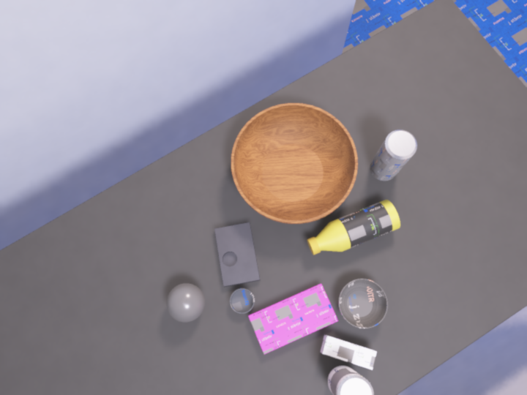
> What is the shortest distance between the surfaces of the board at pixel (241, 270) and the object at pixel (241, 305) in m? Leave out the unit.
0.010
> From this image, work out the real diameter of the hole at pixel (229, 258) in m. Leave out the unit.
0.028
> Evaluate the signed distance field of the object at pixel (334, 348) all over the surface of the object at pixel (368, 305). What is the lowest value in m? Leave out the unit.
0.029
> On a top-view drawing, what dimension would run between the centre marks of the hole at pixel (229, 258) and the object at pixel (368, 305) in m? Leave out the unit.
0.249
